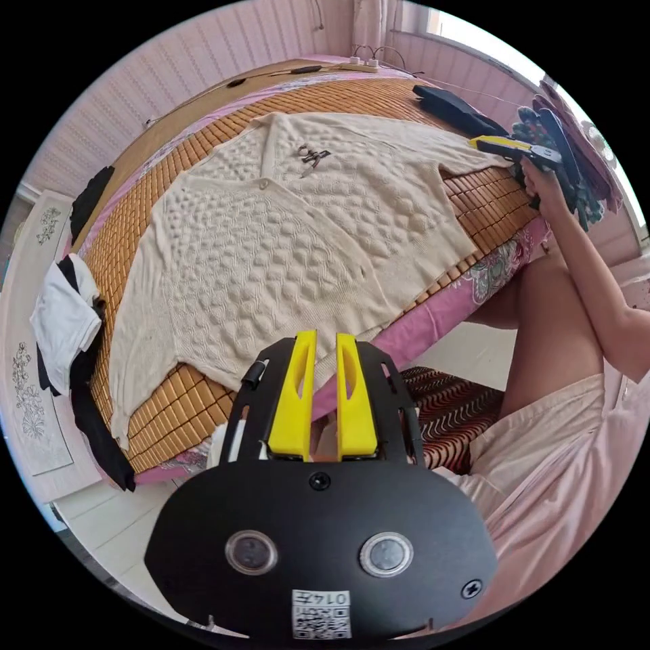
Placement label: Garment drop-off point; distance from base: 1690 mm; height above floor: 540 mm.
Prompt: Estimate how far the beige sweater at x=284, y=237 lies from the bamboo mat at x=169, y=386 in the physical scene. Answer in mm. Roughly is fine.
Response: 293

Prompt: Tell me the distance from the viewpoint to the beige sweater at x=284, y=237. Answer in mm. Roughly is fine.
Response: 237

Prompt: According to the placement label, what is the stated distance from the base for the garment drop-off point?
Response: 1690 mm

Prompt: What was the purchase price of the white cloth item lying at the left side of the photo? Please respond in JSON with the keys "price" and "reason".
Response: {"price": null, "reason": "The purchase price cannot be determined from the photo."}

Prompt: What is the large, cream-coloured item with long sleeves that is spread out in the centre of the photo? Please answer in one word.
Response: Cardigan

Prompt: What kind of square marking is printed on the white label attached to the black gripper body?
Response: A QR code

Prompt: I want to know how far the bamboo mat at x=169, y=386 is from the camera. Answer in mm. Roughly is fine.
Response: 239

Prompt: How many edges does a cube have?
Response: Twelve edges

